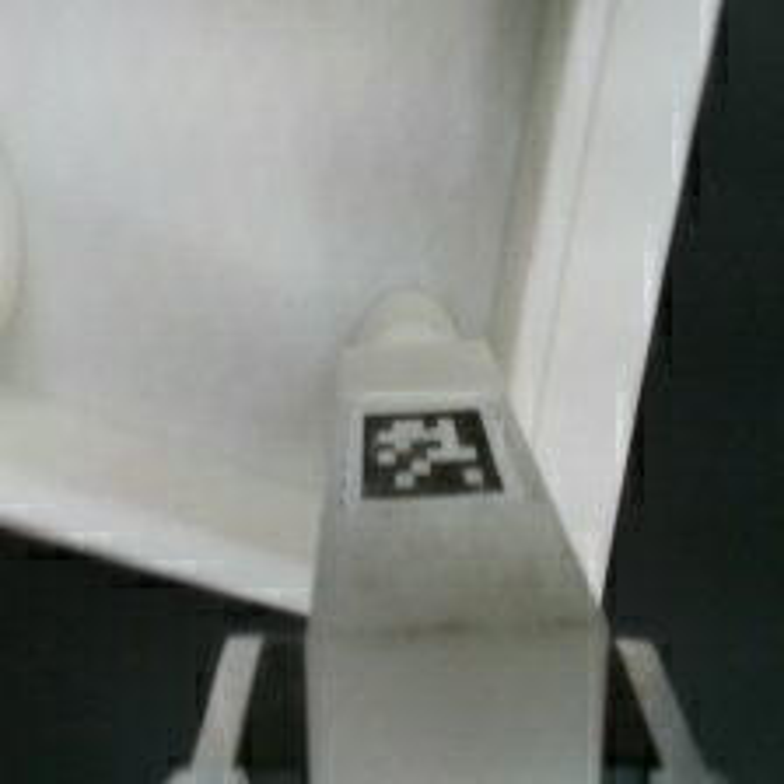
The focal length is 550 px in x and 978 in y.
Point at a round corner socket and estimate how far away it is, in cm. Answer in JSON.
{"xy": [411, 316], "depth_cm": 13.8}
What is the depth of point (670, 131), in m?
0.114
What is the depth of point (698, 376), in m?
0.150
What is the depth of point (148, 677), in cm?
15.8
